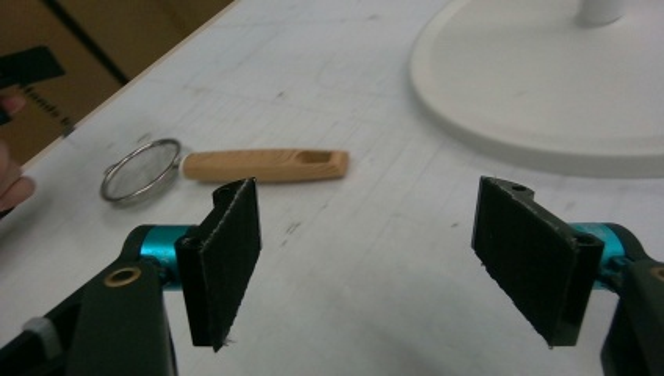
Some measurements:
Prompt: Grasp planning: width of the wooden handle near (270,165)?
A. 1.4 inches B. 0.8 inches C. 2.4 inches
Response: B

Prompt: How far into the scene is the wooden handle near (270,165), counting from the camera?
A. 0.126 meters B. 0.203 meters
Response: B

